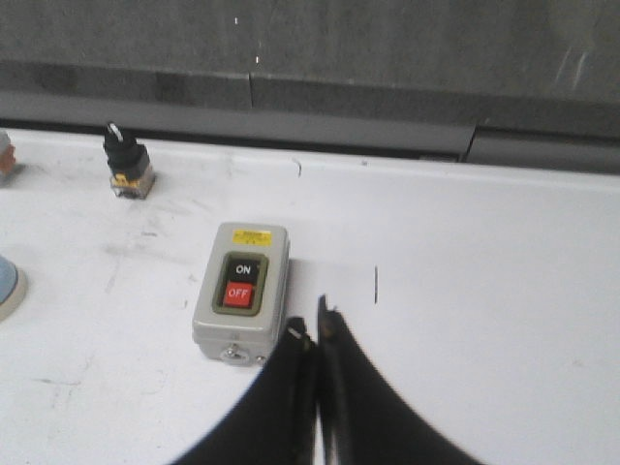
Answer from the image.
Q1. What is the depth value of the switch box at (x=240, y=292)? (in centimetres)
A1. 33.2

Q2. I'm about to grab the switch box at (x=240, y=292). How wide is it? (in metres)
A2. 0.059

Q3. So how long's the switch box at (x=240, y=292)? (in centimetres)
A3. 10.5

